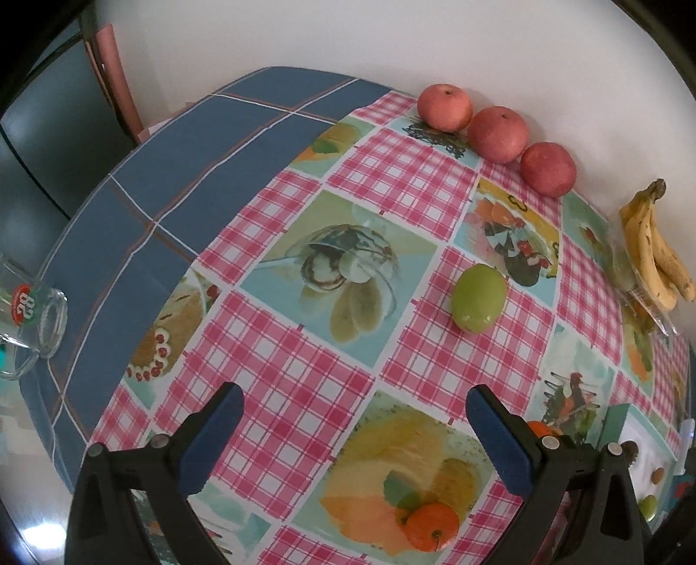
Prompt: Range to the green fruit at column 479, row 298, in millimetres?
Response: 160 mm

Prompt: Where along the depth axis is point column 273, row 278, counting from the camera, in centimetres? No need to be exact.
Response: 19 cm

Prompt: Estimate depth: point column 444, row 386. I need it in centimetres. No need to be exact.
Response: 17 cm

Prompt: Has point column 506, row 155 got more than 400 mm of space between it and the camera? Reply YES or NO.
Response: NO

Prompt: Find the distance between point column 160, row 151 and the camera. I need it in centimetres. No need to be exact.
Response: 24 cm

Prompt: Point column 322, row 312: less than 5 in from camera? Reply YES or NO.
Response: NO

